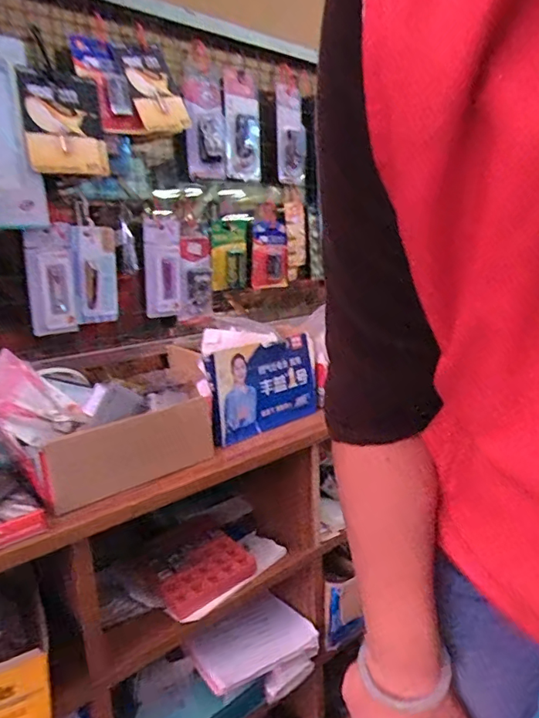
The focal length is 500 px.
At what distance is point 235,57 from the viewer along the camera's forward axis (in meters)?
0.82

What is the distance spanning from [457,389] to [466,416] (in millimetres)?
16

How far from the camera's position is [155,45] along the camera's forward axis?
2.299 feet

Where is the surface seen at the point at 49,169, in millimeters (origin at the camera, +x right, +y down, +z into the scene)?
(-256, -221, 582)

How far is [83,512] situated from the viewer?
1.849 ft

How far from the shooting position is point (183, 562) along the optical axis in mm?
775

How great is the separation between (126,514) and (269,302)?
19.26 inches

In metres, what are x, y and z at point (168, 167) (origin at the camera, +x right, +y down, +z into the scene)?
(-0.149, -0.285, 0.740)

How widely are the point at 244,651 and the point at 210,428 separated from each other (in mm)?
392

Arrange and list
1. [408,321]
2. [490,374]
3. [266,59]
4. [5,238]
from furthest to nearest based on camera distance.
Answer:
1. [266,59]
2. [5,238]
3. [408,321]
4. [490,374]

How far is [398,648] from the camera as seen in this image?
414 mm

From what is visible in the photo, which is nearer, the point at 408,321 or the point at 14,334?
the point at 408,321

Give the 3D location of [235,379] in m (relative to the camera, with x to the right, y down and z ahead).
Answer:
(-0.051, 0.031, 0.755)

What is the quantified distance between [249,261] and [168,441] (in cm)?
34.8

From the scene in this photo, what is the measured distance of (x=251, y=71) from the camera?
0.83 meters

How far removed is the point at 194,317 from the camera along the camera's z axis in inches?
31.87

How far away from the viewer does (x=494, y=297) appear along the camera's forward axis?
18.0cm

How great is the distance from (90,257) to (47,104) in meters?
0.18

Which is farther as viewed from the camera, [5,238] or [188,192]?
[188,192]

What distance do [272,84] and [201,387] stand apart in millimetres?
546

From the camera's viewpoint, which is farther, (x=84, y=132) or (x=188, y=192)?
(x=188, y=192)

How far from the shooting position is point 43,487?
1.847 feet

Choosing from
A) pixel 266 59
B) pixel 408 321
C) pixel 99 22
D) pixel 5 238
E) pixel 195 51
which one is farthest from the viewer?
pixel 266 59
